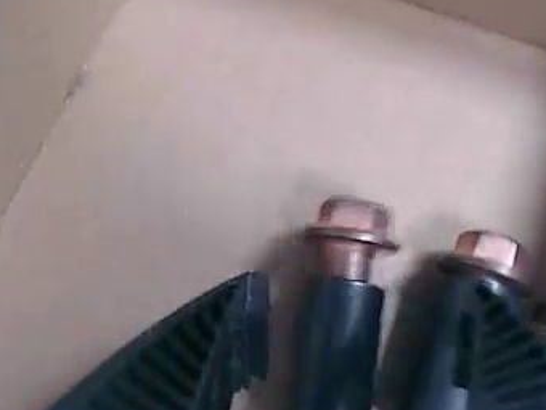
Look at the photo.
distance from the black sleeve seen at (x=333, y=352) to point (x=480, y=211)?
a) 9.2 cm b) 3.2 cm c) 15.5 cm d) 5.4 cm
d)
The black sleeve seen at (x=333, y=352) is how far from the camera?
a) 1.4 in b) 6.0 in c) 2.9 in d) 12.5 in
b)
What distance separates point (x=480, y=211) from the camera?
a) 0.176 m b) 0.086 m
a)
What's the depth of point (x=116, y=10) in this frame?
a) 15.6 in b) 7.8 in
b)
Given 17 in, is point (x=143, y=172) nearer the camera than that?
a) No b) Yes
b)
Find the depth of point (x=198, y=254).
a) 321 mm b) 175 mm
b)
